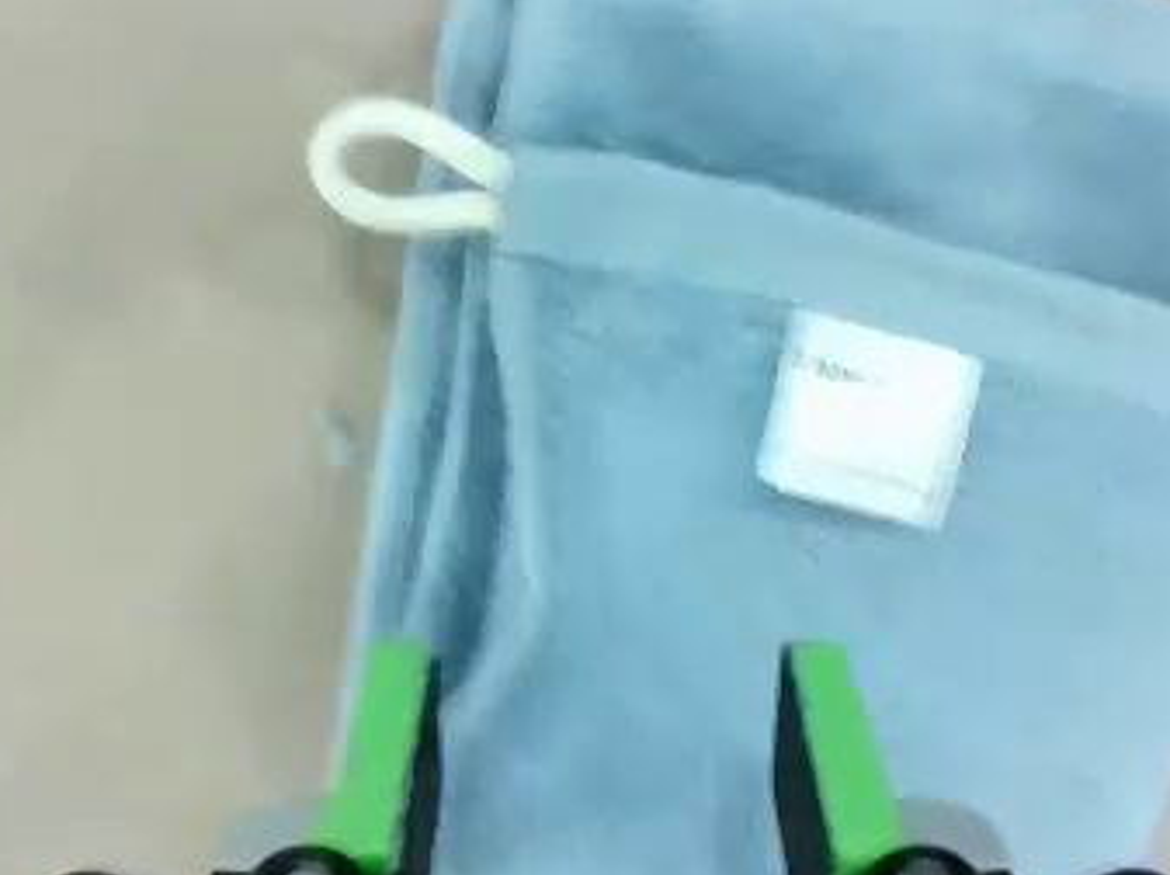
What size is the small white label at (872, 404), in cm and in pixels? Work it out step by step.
Actual size ≈ 3.1 cm
Edges: (846, 508), (890, 333)
Size in pixels = √((890 − 846)² + (508 − 333)²) = 180 px
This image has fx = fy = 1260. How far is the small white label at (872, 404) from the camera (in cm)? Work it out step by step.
Distance = focal length × actual size ÷ size in pixels = 1260 × 3.1 ÷ 180 = 21.7 cm
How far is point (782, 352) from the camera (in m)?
0.216
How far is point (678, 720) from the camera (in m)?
0.223
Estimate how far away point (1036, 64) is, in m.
0.221
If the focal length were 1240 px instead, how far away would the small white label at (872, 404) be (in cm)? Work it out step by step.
Distance = focal length × actual size ÷ size in pixels = 1240 × 3.1 ÷ 180 = 21.4 cm
